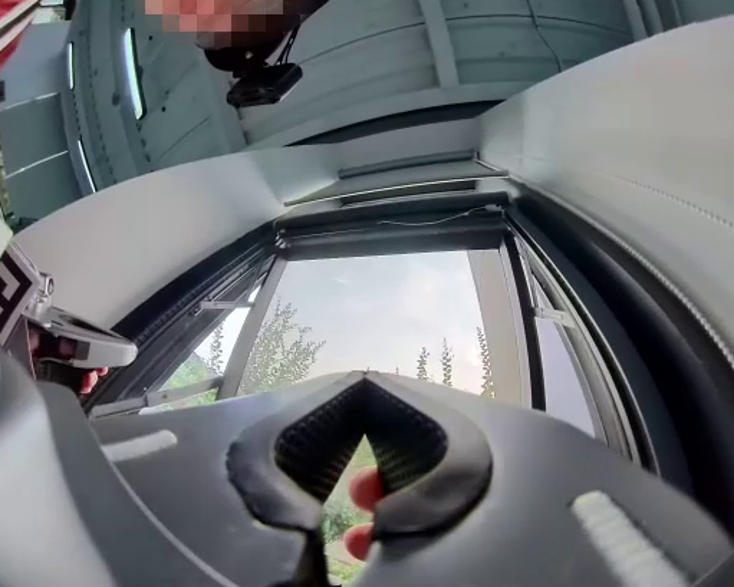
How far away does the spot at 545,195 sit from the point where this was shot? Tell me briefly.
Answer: In this image, the depth of the spot at 545,195 is roughly 33.1 cm.
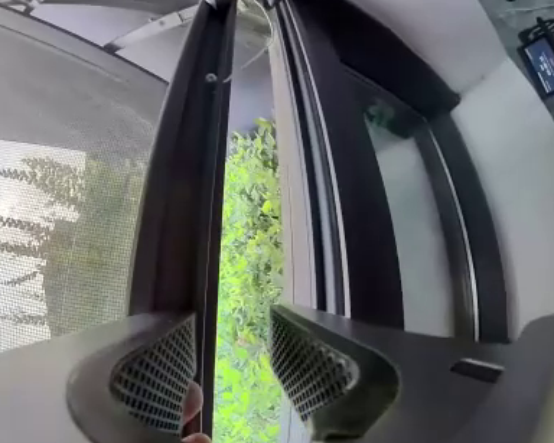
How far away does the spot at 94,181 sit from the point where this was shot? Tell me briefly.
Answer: In this image, the depth of the spot at 94,181 is roughly 32.6 cm.
